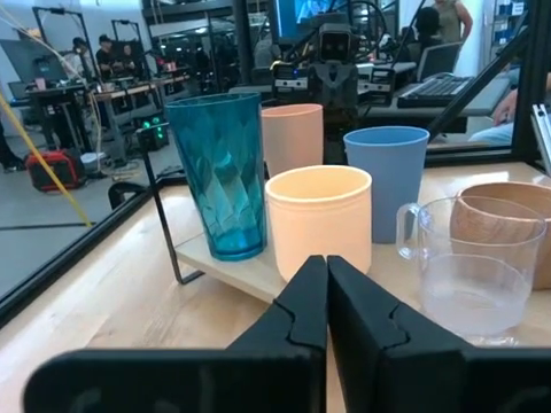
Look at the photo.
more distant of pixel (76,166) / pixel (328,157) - Pixel (76,166).
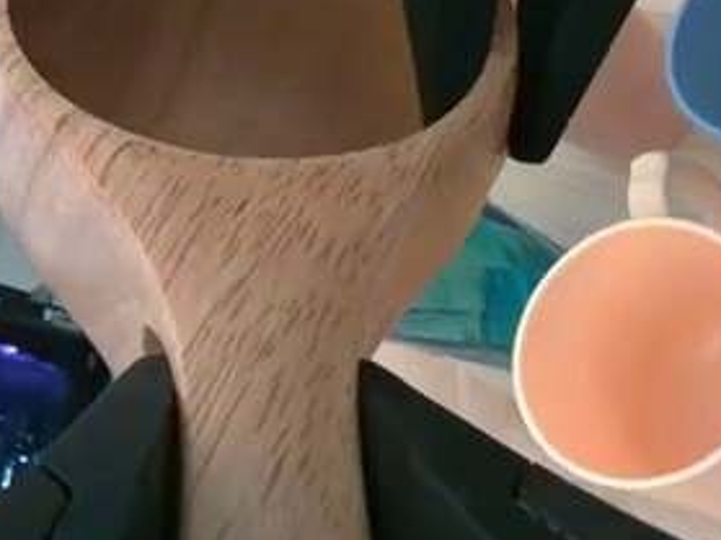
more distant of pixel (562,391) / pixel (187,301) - Pixel (562,391).
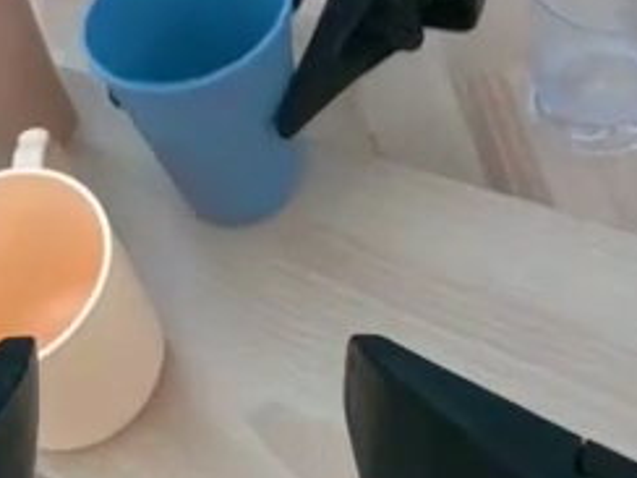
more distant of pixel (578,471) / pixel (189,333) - Pixel (189,333).
